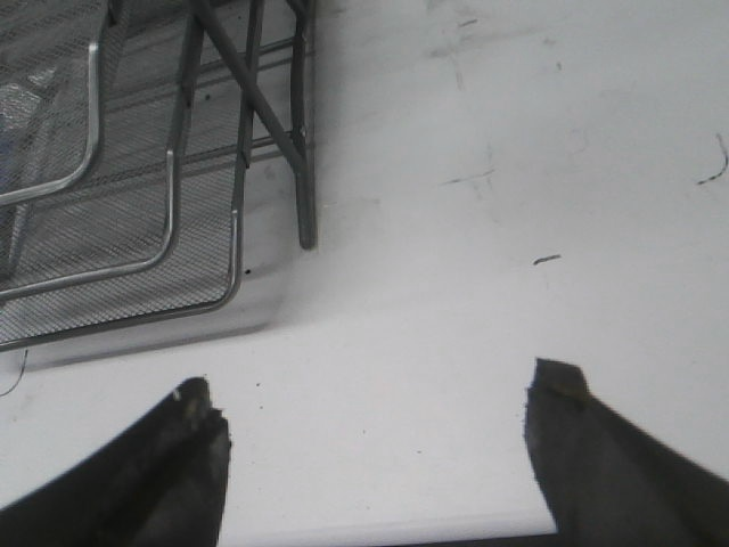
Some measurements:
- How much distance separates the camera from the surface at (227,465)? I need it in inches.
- Looks like 5.0in.
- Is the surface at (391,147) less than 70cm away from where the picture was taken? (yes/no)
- Yes
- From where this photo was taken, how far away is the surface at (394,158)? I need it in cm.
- The surface at (394,158) sits about 37.8cm away.
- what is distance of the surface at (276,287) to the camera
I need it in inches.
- It's roughly 14.5in from the lens.
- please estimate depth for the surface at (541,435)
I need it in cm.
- The depth is 10.6cm.
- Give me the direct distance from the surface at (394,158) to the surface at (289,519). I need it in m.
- They're about 0.229m apart.
